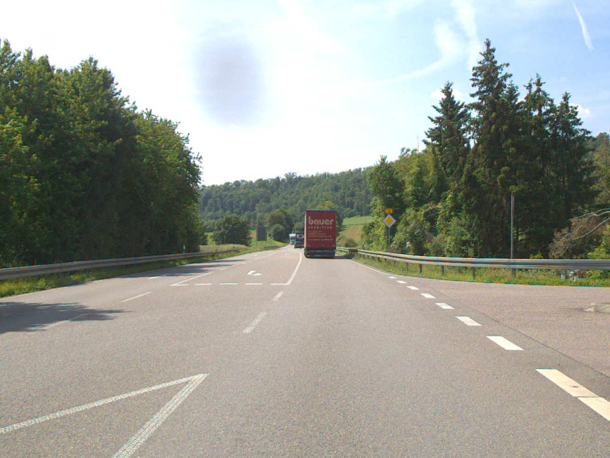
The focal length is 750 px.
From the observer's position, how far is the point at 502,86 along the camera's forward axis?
1681 inches

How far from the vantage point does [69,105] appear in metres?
39.6

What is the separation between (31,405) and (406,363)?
4.15 m

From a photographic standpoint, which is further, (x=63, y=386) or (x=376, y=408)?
(x=63, y=386)

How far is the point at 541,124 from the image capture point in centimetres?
4808

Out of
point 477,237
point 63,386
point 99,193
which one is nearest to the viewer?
point 63,386

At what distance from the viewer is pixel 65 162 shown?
3537cm

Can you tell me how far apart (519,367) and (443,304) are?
8261 mm

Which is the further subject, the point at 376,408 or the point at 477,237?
the point at 477,237

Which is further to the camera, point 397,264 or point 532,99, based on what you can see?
point 532,99

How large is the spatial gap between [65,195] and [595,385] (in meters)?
31.2

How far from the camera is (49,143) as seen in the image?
112 ft

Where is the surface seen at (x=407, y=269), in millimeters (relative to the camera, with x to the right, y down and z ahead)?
(4415, 1645, 31900)

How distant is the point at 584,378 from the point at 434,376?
1.62m

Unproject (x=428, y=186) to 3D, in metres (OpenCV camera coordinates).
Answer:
(11.07, -3.61, 66.42)

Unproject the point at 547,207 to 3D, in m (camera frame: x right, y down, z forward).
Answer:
(14.09, -1.18, 42.65)

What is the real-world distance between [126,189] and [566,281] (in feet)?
89.3

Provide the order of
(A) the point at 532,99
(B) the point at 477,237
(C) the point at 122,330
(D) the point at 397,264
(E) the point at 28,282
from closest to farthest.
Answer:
1. (C) the point at 122,330
2. (E) the point at 28,282
3. (D) the point at 397,264
4. (B) the point at 477,237
5. (A) the point at 532,99

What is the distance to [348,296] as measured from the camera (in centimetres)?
1893

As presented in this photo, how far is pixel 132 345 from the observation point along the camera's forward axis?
1047cm

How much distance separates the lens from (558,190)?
46.9 meters

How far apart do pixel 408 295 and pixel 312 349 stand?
955cm

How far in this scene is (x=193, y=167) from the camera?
63.4 meters
